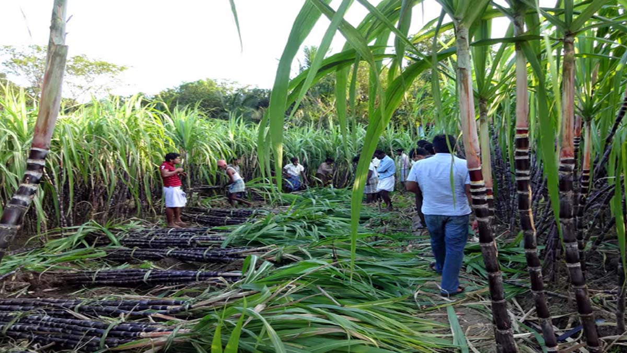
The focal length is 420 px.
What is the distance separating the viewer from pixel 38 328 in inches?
81.4

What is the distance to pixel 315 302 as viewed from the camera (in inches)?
86.1

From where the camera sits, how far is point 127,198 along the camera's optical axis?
17.6 ft

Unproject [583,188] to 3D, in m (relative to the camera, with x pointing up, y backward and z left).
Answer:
(-0.05, -1.81, -1.18)

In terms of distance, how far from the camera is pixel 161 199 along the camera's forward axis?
5879 mm

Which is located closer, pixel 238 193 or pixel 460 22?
pixel 460 22

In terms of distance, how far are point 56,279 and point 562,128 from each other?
3398mm

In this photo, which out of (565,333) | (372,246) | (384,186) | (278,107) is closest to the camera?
(278,107)

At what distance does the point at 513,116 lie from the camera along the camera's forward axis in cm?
375

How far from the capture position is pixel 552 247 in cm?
238

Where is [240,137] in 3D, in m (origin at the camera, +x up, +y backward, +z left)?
(0.79, -8.48, 1.50)

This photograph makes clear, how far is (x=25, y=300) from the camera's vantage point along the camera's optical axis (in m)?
2.43

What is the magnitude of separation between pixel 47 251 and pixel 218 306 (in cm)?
242

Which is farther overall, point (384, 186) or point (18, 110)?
point (384, 186)

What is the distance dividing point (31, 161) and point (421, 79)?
28.5 feet

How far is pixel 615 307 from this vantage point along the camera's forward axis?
2.21m

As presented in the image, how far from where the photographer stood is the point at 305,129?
10.9m

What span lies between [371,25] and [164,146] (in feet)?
17.9

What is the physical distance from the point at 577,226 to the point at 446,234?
42.7 inches

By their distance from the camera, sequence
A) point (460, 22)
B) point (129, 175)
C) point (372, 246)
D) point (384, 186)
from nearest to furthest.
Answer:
point (460, 22)
point (372, 246)
point (129, 175)
point (384, 186)

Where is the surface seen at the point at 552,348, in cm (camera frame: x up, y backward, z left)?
(-57, -137, -79)

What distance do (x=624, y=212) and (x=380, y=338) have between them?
1267 mm

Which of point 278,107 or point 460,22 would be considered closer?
point 278,107
